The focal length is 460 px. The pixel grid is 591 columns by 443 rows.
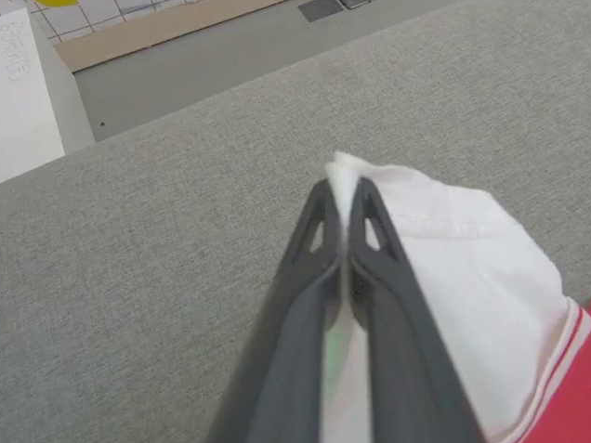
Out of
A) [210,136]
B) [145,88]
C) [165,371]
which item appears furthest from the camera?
[145,88]

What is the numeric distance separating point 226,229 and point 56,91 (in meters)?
0.494

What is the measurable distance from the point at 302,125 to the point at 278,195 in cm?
4.9

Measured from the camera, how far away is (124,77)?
74.8 cm

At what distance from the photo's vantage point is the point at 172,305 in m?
0.214

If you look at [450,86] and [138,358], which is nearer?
[138,358]

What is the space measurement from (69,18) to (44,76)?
150 mm

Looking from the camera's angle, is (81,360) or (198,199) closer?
(81,360)

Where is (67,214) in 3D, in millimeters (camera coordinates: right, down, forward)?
(-118, -5, 243)

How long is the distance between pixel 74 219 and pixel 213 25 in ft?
2.096

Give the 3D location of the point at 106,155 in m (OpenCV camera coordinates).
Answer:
(-0.108, -0.038, 0.263)

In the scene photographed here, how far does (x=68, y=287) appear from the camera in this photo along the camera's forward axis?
22.3 centimetres

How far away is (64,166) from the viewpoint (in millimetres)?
262

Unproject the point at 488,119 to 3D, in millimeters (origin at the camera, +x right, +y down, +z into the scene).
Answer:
(110, -58, 248)

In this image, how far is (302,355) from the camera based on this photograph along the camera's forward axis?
6.8 cm

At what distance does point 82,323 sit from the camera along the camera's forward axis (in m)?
0.214

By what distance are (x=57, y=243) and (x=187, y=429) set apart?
11.3cm

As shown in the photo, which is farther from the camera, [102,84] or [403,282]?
[102,84]

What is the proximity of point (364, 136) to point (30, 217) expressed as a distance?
0.182m

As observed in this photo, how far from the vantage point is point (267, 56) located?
2.462 ft

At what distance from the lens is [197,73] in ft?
2.440

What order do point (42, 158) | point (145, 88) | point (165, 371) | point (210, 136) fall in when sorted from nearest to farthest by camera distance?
point (165, 371) < point (210, 136) < point (42, 158) < point (145, 88)

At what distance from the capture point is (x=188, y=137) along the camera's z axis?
26.1cm
